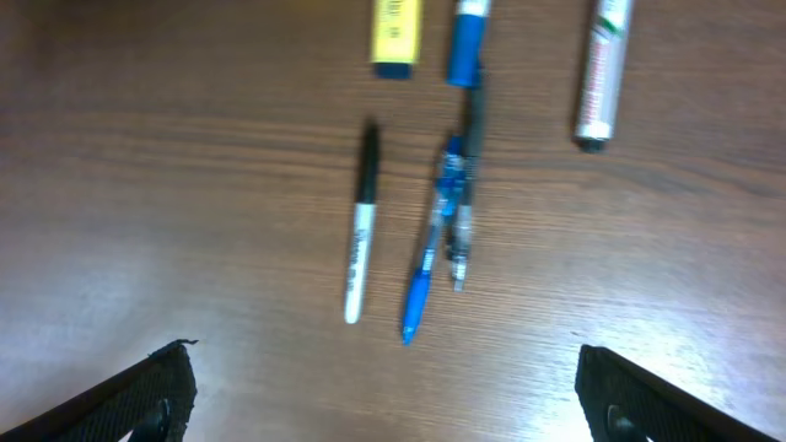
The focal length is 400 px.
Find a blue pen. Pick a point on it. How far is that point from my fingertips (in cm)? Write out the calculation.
Where the fingertips would meet: at (388, 366), depth ≈ 9.5 cm
Blue pen: at (448, 184), depth ≈ 25.2 cm
Forward = object depth - fingertip depth = 25.2 - 9.5 = 15.7 cm
Right of the fingertips ≈ 3.8 cm
Down from the fingertips ≈ -5.7 cm
Total distance = √(forward² + right² + down²) = √(15.7² + 3.8² + (-5.7)²) = 17.1 cm
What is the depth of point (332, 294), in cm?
28.8
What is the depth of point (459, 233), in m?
0.26
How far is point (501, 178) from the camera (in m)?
0.25
